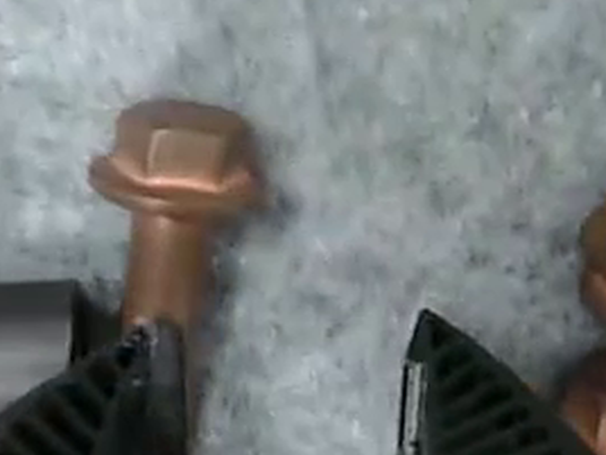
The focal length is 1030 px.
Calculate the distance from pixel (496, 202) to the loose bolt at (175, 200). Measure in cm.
roughly 4.2 centimetres
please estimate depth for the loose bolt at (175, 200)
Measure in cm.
roughly 12.4 centimetres
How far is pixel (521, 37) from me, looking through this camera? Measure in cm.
roughly 12.9 centimetres
